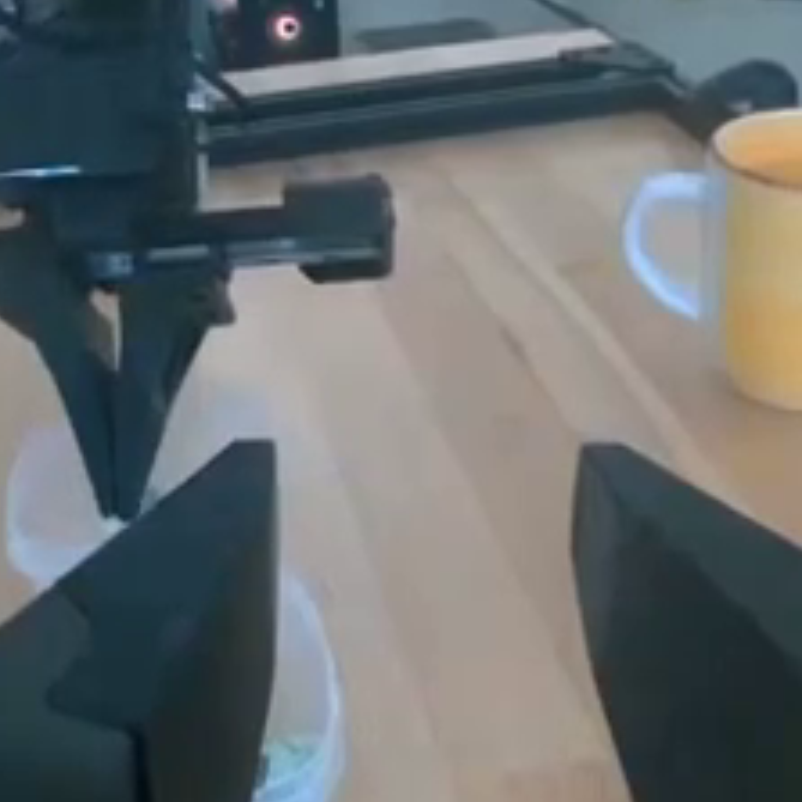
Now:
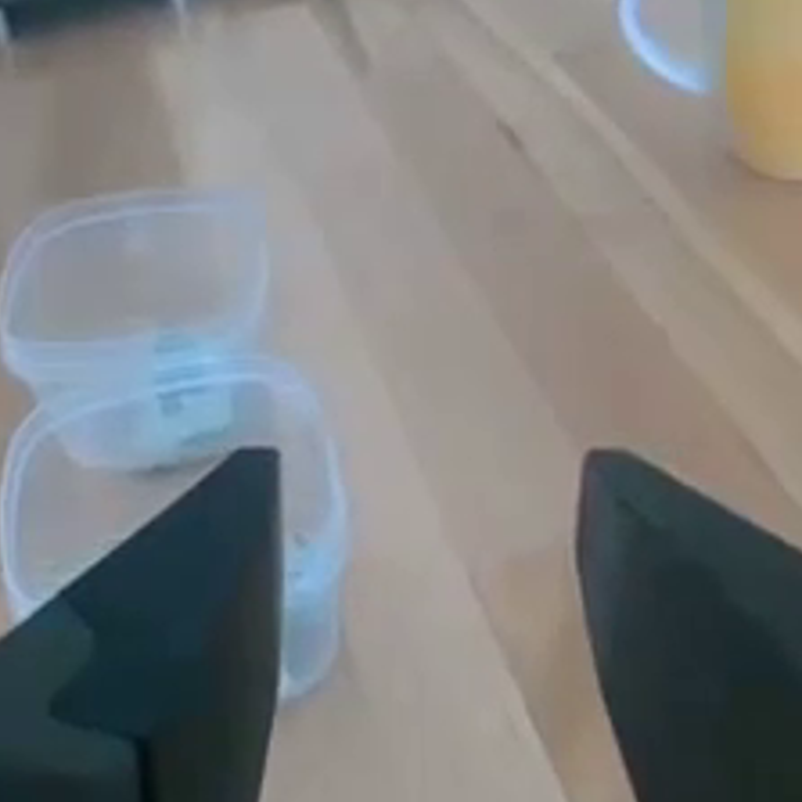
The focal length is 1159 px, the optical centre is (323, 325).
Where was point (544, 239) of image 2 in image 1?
[542, 450]
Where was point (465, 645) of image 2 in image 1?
out of view
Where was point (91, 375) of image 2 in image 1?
hidden
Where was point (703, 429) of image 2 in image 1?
hidden
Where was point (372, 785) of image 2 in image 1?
out of view
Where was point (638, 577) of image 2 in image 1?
on the gripper
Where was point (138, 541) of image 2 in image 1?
on the gripper
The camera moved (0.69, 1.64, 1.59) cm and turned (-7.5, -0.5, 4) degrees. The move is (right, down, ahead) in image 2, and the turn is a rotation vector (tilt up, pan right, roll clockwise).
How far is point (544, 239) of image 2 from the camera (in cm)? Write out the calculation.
Match in image 1: (542, 450)
Lens distortion: small
Corrected for the turn = (542, 450) rotated by (7.5, 0.5, -4) degrees = (554, 282)
Disparity in y = 282 - 239 = 43 px
Pixels from centre = 282 - 325 = -43 px
Depth = (focal length * move down - pixels from centre * move ahead) / disparity = (1159 * 1.64 - (-43) * 1.59) / 43 = (1900.76 - (-68.37)) / 43 = 1969.13 / 43 = 45.8 cm
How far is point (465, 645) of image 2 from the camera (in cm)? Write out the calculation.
Match in image 1: out of view, so can't triangulate
Depth ≈ 30.9 cm
